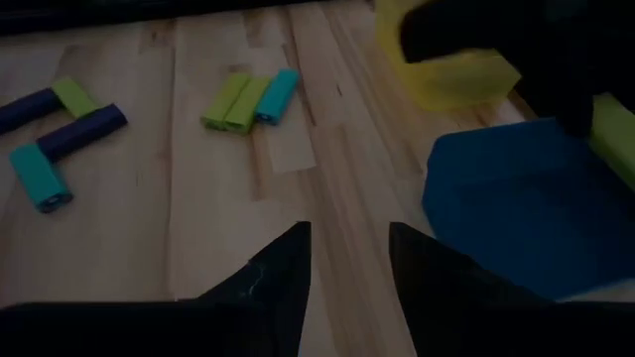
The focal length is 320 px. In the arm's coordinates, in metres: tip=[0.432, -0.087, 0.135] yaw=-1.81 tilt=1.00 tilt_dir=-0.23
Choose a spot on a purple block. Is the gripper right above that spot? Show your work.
Purple block: pixel (63, 142)
Going straight down, the gripper lands at: (336, 329)
Error right in the image ≈ -0.255 m
Error up in the image ≈ 0.157 m
Image right, in the arm's axes = (cos(yaw), sin(yaw)) = (cos(-1.81), sin(-1.81)) = (-0.237, -0.972)
Image up, in the arm's axes = (-sin(yaw), cos(yaw)) = (0.972, -0.237)
Move = error right × image right + error up × image up = -0.255 × (-0.237, -0.972) + 0.157 × (0.972, -0.237) = (0.213, 0.211) m
Goal = tip + move = (0.432, -0.087) + (0.213, 0.211) = (0.645, 0.124) m
Length of the move = √(0.213² + 0.211²) = 0.300 m
Lined up (within 0.02 m)? 0.300 ≥ 0.02, so no
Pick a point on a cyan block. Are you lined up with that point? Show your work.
Cyan block: pixel (50, 193)
Going straight down, the gripper lands at: (336, 329)
Error right in the image ≈ -0.238 m
Error up in the image ≈ 0.099 m
Image right, in the arm's axes = (cos(yaw), sin(yaw)) = (cos(-1.81), sin(-1.81)) = (-0.237, -0.972)
Image up, in the arm's axes = (-sin(yaw), cos(yaw)) = (0.972, -0.237)
Move = error right × image right + error up × image up = -0.238 × (-0.237, -0.972) + 0.099 × (0.972, -0.237) = (0.153, 0.208) m
Goal = tip + move = (0.432, -0.087) + (0.153, 0.208) = (0.585, 0.121) m
Length of the move = √(0.153² + 0.208²) = 0.258 m
Lined up (within 0.02 m)? 0.258 ≥ 0.02, so no
